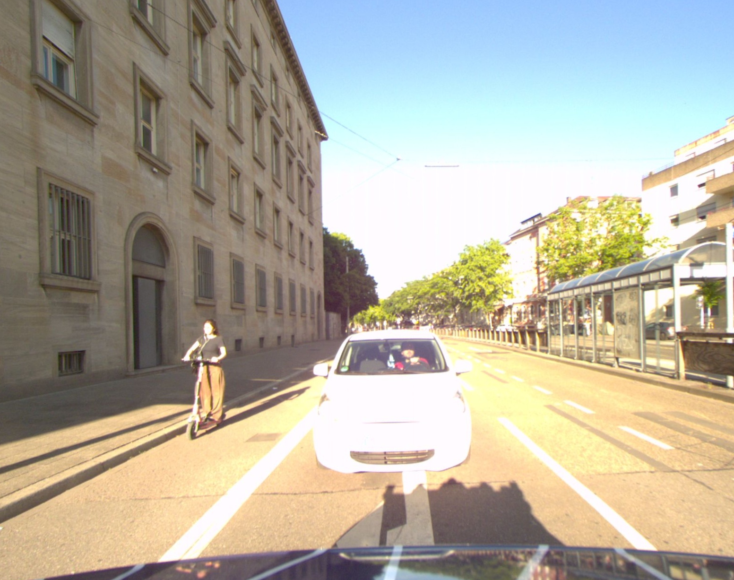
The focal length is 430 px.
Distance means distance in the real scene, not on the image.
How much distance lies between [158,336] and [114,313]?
2.86m

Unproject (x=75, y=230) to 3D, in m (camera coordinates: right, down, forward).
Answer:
(-6.80, -1.34, 10.89)

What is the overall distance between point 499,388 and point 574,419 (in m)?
3.54

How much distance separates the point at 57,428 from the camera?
7.09 meters

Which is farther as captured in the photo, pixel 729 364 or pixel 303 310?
pixel 303 310

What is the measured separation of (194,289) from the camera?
52.7ft

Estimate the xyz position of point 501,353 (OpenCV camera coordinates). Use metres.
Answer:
(6.74, 3.20, 20.69)

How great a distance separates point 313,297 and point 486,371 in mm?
24027

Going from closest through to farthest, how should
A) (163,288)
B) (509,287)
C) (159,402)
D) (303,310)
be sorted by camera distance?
(159,402) → (163,288) → (303,310) → (509,287)

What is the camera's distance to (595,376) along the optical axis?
11.7m

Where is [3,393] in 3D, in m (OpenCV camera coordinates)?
(-6.73, 1.97, 8.43)

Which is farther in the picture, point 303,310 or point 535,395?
point 303,310

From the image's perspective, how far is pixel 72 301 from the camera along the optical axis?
33.8 feet

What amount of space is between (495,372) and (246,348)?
40.3 ft

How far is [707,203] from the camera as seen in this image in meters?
35.1

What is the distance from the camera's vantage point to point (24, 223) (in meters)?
9.30

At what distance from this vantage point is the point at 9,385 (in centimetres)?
856

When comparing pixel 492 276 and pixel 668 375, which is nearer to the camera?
pixel 668 375

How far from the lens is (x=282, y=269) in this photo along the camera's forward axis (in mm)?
27585

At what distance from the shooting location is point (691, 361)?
854 centimetres

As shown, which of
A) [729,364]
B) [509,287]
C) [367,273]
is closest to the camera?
[729,364]

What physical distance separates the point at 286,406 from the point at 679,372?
28.2ft

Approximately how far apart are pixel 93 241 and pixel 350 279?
1732 inches
